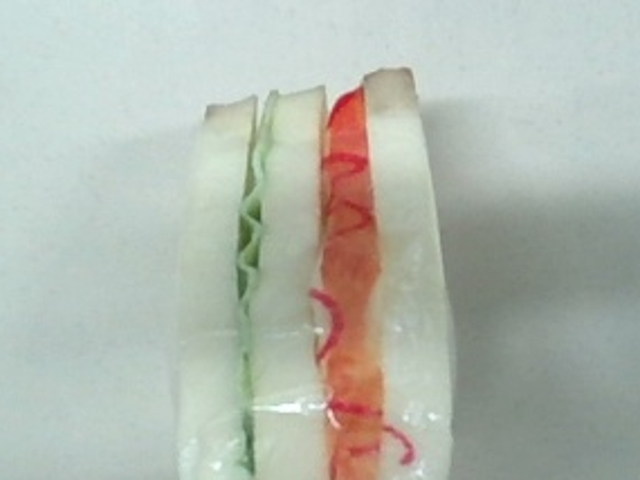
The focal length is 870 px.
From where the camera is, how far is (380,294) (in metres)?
0.14

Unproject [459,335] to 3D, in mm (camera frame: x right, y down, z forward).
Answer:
(40, 27, 244)

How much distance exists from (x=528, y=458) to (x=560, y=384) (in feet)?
0.08

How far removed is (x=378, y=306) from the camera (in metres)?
0.14

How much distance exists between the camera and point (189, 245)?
14.5 centimetres

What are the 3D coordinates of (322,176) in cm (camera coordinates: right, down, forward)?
(0.1, -1.1, 15.2)

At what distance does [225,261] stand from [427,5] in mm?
114

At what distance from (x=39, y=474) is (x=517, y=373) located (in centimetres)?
14.4

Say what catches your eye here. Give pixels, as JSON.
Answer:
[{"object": "clear-wrapped sandwich", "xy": [313, 391]}]

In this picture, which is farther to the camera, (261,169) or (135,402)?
(135,402)

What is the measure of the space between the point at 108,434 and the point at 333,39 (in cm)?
12.9

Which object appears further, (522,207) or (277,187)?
(522,207)

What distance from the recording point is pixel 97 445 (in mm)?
256

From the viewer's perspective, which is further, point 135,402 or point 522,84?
point 135,402

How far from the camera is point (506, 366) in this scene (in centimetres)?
24.6

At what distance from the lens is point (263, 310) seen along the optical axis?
0.450 ft

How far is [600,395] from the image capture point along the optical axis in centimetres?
24.6

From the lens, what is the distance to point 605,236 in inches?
9.35
